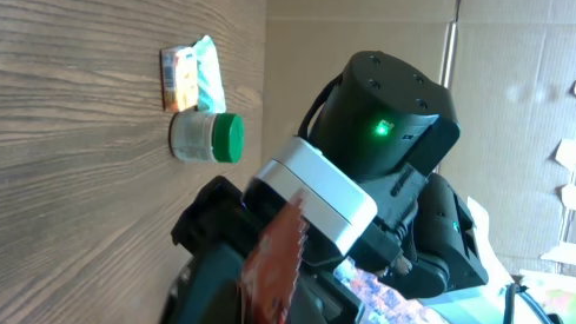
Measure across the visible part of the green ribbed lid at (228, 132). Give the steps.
Real size: about 6.1 cm
Edges: (228, 113), (228, 162)
Apparent size = 162 - 113 = 49 px
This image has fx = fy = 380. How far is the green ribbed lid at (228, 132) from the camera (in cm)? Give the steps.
Distance = focal length * real size / apparent size = 380 * 6.1 / 49 = 47.3 cm
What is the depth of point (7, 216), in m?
0.27
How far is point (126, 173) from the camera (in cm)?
41.1
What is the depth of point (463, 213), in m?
0.28
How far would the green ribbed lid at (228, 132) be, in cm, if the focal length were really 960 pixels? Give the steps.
Distance = focal length * real size / apparent size = 960 * 6.1 / 49 = 119.5 cm
